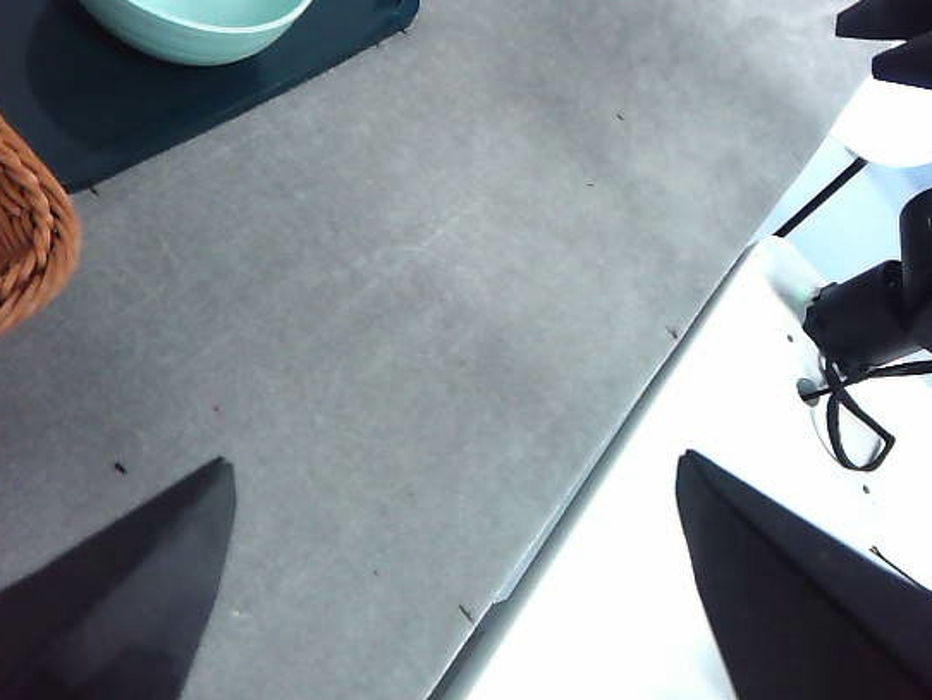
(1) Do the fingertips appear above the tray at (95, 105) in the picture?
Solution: No.
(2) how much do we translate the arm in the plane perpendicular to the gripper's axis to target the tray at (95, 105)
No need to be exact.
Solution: 17 cm to the left and 2 cm up, roughly.
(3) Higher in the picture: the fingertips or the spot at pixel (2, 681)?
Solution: The fingertips are higher in the picture.
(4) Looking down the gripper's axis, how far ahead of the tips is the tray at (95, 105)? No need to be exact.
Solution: Approximately 26 cm.
